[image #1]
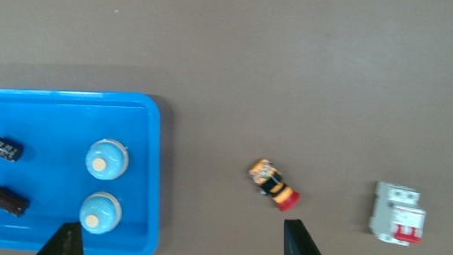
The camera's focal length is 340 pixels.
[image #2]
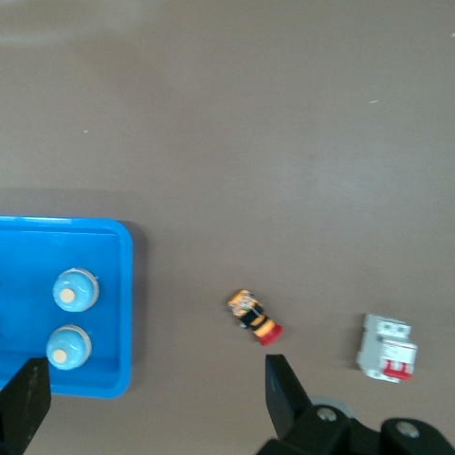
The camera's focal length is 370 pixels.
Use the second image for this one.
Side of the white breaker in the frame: right.
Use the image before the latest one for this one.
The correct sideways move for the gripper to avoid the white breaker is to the left.
